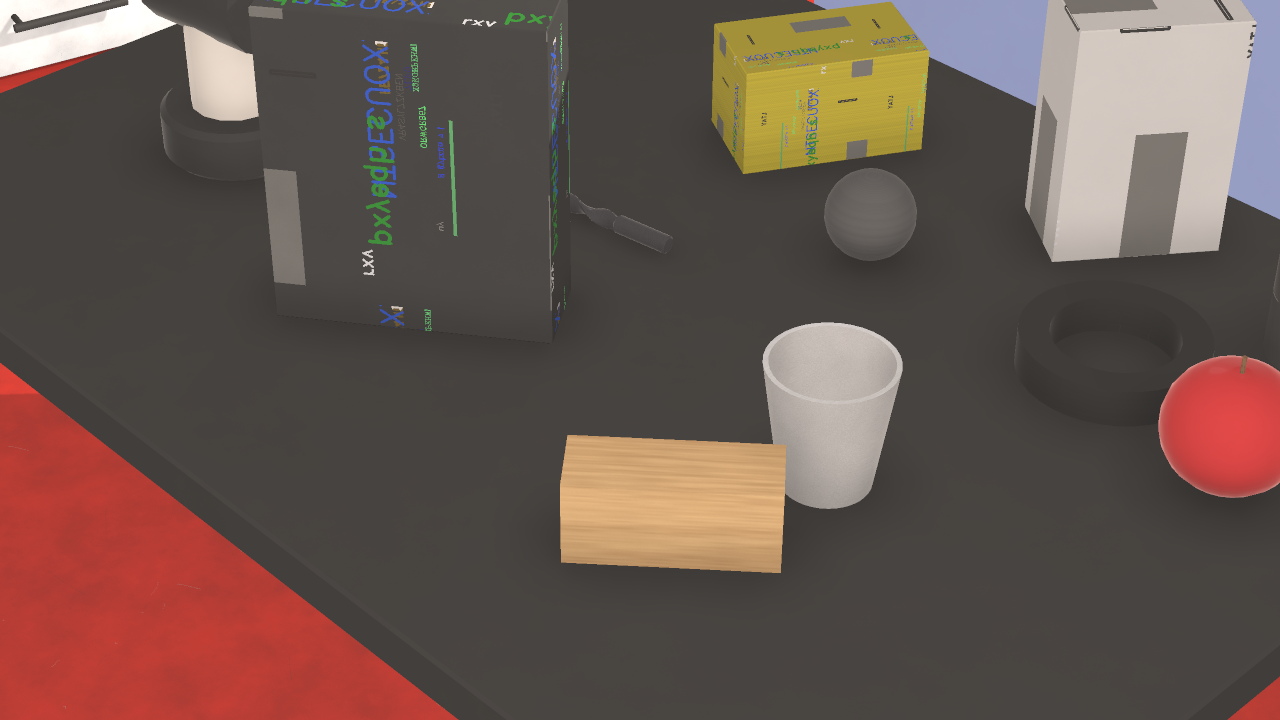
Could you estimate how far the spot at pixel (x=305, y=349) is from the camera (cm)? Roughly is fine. 146 centimetres
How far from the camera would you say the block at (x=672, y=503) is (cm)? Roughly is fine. 128 centimetres
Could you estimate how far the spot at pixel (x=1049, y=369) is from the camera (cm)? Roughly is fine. 141 centimetres
